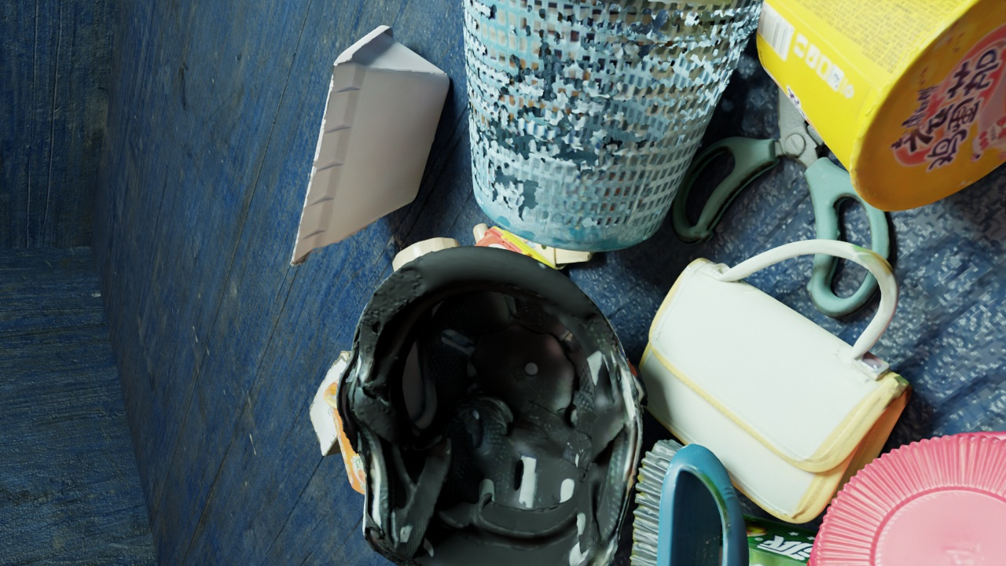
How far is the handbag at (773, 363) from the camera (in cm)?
47.2
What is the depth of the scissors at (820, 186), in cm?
49.9
